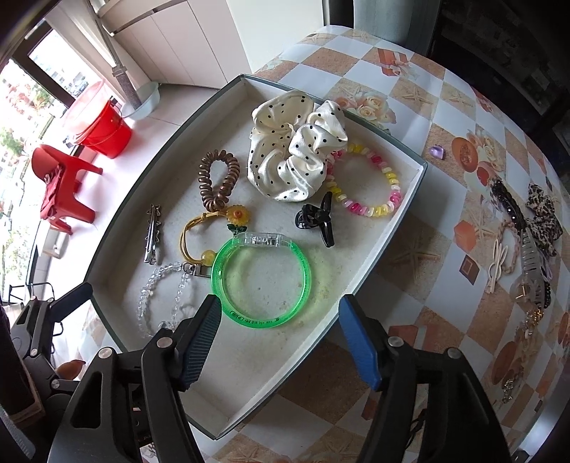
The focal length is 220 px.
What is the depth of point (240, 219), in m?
0.18
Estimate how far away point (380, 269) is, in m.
0.17
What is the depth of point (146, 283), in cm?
18.9
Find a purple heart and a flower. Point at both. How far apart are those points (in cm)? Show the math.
Purple heart: pixel (436, 150), depth ≈ 17.4 cm
Flower: pixel (236, 214), depth ≈ 17.7 cm
Offset in the image plane ≈ 21.6 cm
Depth offset = 17.7 − 17.4 = 0.3 cm
Straight-line distance = √(offset in the image plane² + depth offset²) = √(21.6² + 0.3²) = 21.6 cm
